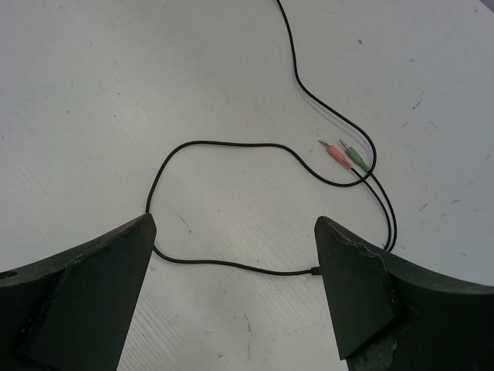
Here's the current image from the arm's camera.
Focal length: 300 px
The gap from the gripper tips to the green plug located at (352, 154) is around twenty-three centimetres.
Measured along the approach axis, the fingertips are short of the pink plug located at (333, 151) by sixteen centimetres.
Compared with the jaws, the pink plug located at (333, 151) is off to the right.
